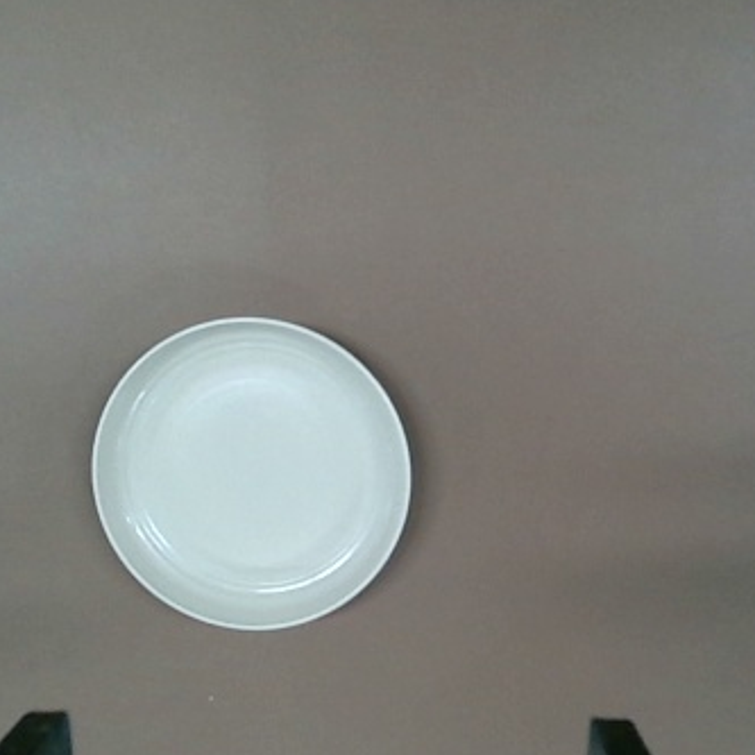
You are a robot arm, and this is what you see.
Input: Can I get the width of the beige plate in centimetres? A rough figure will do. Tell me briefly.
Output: Probably around 20 cm.
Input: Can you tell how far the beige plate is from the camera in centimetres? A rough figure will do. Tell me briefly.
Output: 56 cm.
